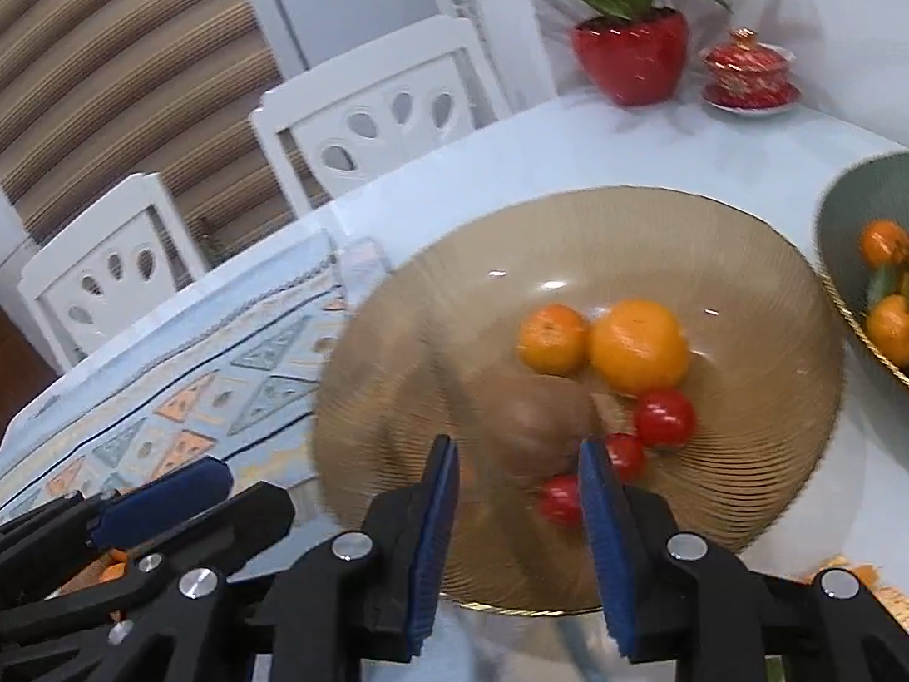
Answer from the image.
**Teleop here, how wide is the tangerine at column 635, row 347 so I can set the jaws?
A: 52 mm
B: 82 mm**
A

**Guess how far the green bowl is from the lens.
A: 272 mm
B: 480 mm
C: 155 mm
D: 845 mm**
A

